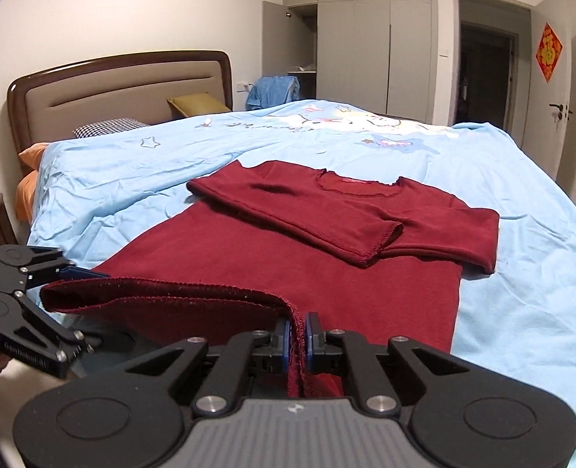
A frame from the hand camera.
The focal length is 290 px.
Pixel (459,347) closer than 0.11 m to the lens? Reply YES or NO. NO
How much further from the camera does pixel (328,47) appear to be than pixel (106,87) (meters)? Answer in a sentence. From the viewpoint, pixel (328,47) is farther than pixel (106,87) by approximately 1.22 m.
which one is more distant pixel (467,129) or pixel (102,329)
Answer in a sentence. When pixel (467,129) and pixel (102,329) are compared by camera distance, the farther is pixel (467,129).
Along the viewing direction, how far away is pixel (340,306) (meters)? Answer in a sentence. The camera sees pixel (340,306) at a depth of 0.24 m.
How far does pixel (179,64) lie from the point of view of this shot (meters)? Answer in a sentence. The camera sees pixel (179,64) at a depth of 1.78 m.
distance from pixel (459,347) to pixel (102,329) (meters)? Answer in a sentence. Going straight from pixel (459,347) to pixel (102,329) covers 0.29 m.
I'm wondering how far pixel (467,129) is from pixel (340,306). Report lengths in meters. Answer in a sentence. Measured point to point, pixel (340,306) and pixel (467,129) are 1.52 m apart.
In the actual world, pixel (179,64) is how far from pixel (328,47) (meters)? Answer in a sentence. From pixel (179,64) to pixel (328,47) it is 1.65 m.
